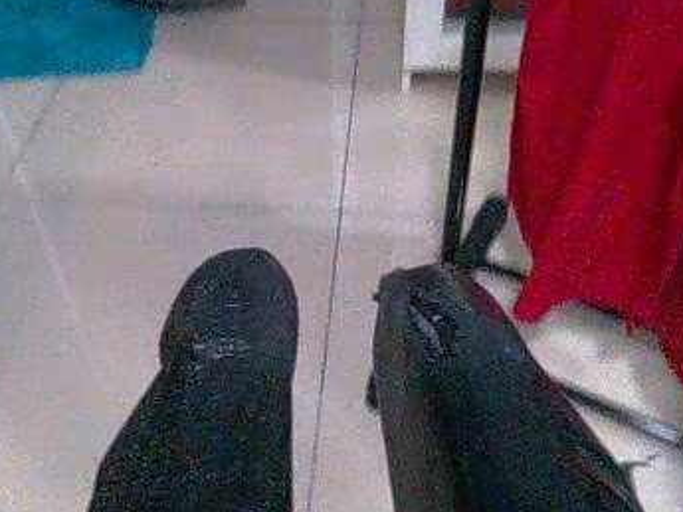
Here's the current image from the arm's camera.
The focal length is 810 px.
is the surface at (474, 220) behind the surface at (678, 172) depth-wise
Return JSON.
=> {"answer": true}
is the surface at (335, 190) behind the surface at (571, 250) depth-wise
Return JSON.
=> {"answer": true}
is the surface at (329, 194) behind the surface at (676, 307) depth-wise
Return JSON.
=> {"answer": true}
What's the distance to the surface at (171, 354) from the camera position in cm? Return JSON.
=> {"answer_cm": 7.5}
